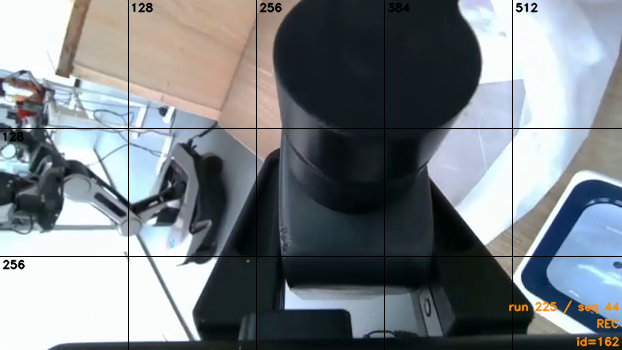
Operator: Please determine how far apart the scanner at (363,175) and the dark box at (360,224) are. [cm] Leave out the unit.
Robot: 2.3
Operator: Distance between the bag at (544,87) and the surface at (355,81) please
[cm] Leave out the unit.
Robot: 24.3
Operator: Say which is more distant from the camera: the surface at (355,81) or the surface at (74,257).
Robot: surface at (74,257)
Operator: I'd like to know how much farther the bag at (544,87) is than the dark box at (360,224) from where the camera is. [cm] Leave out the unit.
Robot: 14.7
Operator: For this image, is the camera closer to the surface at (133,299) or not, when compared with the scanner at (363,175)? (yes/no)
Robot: no
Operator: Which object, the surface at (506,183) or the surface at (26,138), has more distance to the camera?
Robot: surface at (26,138)
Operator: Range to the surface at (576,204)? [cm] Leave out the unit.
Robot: 20.3
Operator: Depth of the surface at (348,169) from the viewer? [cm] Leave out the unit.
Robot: 5.6
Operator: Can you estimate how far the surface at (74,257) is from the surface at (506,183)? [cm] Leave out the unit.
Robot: 255.4
